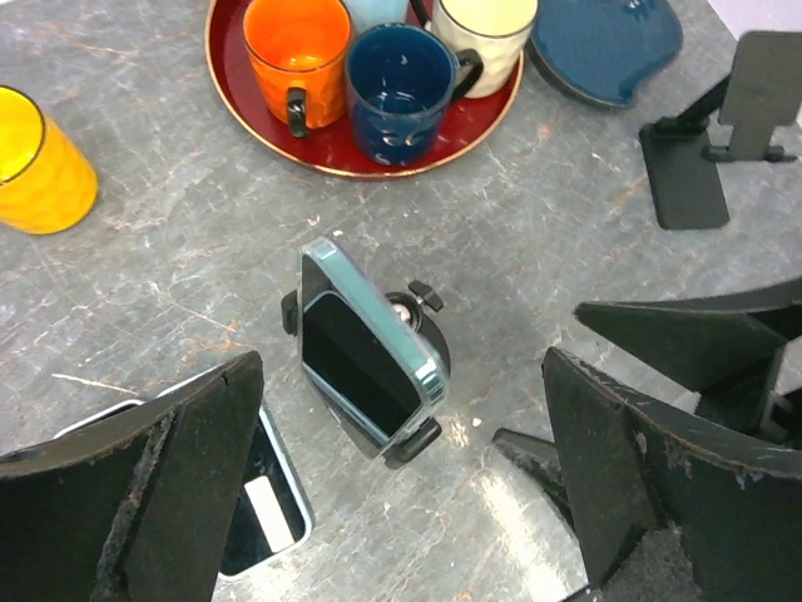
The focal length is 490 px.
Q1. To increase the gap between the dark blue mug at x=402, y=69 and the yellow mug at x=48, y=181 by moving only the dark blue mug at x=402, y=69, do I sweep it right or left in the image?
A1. right

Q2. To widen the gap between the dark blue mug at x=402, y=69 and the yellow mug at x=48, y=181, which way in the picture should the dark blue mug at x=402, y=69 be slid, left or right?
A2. right

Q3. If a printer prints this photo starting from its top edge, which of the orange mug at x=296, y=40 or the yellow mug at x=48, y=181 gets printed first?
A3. the orange mug

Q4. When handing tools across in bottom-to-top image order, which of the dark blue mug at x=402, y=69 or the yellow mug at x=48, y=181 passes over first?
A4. the yellow mug

